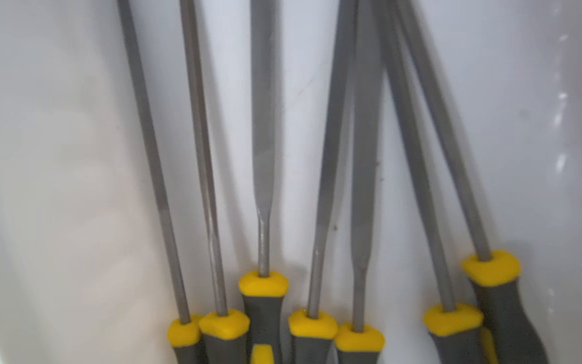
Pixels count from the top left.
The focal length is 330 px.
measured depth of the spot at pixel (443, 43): 110 mm
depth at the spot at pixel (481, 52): 111 mm
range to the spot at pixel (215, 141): 111 mm
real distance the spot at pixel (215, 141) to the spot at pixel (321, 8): 48 mm
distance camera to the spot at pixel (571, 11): 109 mm
